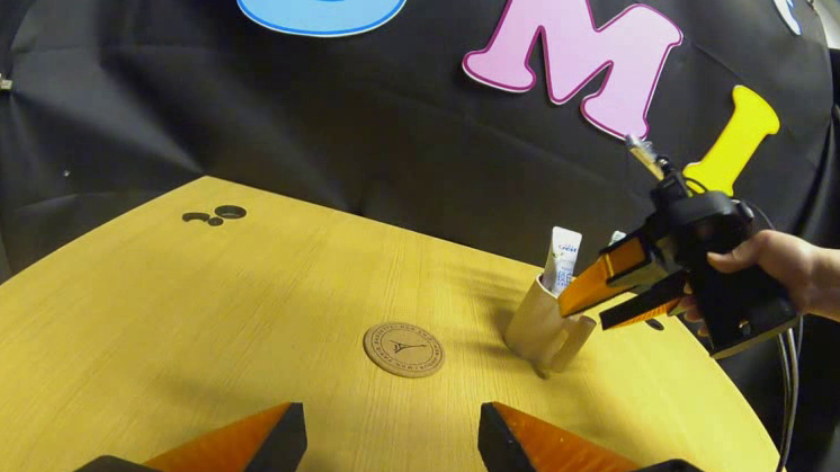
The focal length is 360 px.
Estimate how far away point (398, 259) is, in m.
0.533
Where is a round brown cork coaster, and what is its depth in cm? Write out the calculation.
Position in the image: (404, 348)
Endpoints: (363, 342), (444, 358)
Span in the image = sqrt((444 - 363)^2 + (358 - 342)^2) = 83 px
Physical span: about 8.4 cm
Distance from the camera = focal length * physical span / span in the image = 360 * 8.4 / 83 = 36.4 cm
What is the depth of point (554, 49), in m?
0.433
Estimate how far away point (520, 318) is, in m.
0.395
